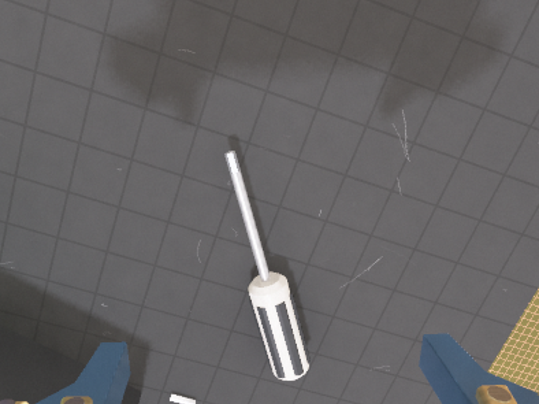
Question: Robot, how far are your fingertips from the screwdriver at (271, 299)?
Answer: 98 mm

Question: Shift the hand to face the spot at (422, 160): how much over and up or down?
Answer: 86 mm right, then 28 mm up

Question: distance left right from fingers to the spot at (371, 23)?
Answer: 53 mm right

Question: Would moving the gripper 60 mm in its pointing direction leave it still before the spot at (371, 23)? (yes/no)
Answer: yes

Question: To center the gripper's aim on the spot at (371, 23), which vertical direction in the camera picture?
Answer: up

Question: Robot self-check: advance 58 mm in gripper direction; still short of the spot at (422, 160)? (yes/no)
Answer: yes

